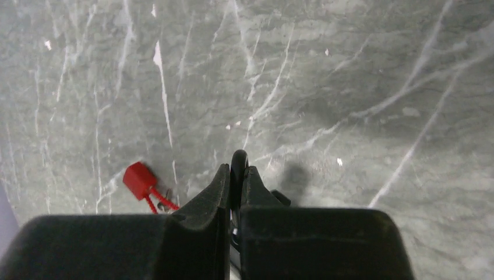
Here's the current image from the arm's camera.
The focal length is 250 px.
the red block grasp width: 32 millimeters
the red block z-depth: 266 millimeters
